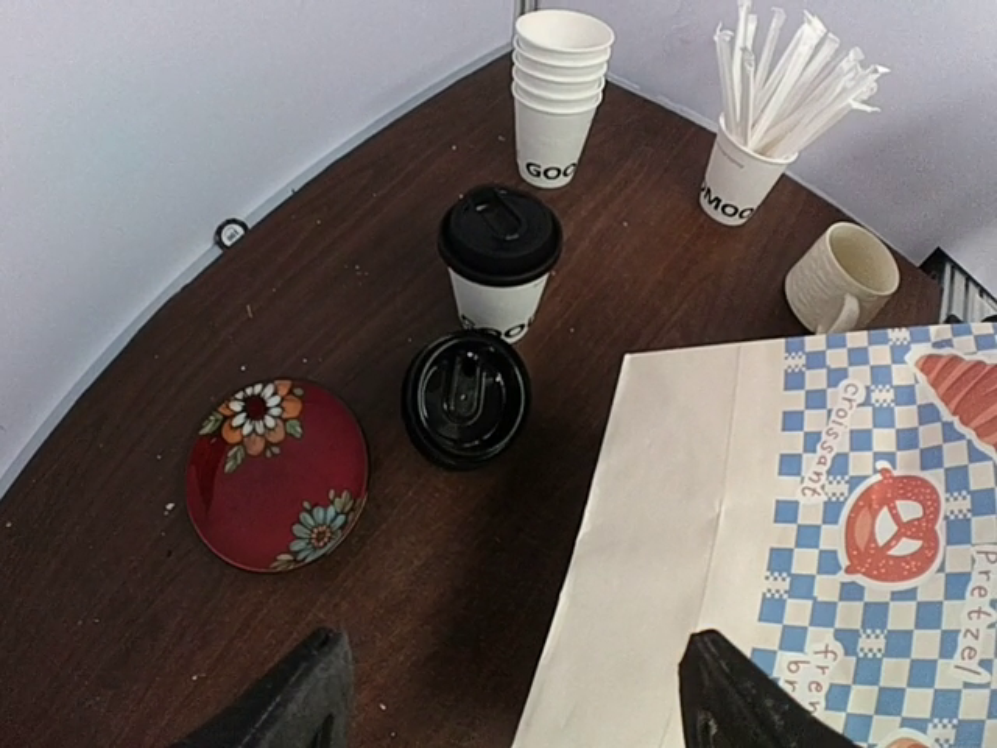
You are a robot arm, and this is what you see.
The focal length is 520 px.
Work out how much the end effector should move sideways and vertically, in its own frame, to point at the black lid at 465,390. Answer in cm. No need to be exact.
Left 4 cm, down 6 cm.

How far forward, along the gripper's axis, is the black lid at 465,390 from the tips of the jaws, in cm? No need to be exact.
About 27 cm.

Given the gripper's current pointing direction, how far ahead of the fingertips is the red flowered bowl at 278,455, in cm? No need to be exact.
About 27 cm.

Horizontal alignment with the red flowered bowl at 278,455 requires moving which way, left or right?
Left.

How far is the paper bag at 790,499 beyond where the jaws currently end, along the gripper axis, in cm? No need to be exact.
About 11 cm.

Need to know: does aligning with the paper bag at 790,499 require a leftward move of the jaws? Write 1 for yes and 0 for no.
0

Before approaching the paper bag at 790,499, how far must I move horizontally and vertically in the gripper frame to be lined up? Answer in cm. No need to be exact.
Right 12 cm, down 4 cm.

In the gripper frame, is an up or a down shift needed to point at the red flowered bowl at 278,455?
Down.

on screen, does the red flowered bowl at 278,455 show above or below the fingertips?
Above.

